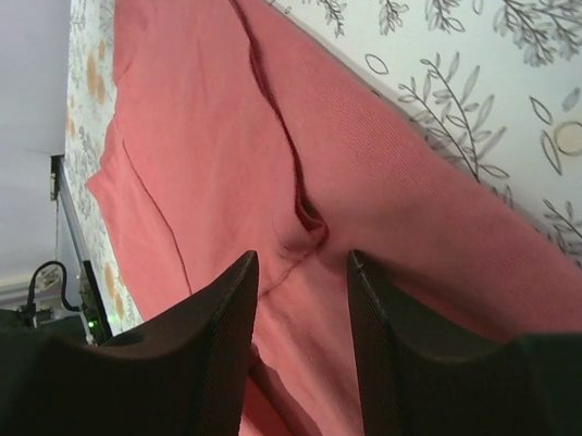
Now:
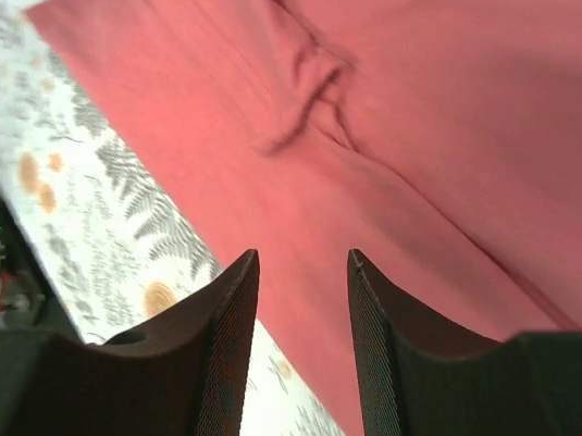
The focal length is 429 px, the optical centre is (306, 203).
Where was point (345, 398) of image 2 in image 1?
out of view
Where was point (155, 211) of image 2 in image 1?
hidden
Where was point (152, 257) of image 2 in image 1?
hidden
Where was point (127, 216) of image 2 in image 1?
hidden
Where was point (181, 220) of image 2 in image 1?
hidden
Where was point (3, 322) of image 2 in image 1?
hidden
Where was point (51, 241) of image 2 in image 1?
hidden
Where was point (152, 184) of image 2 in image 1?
hidden
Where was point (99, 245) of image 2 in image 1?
hidden
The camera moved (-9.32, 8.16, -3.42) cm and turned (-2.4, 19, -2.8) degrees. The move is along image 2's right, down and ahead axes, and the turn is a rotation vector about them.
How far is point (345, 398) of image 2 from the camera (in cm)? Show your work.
In image 1: out of view, so can't triangulate
Depth ≈ 22.2 cm
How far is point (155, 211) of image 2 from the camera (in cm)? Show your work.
In image 1: hidden, so can't triangulate
Depth ≈ 30.6 cm
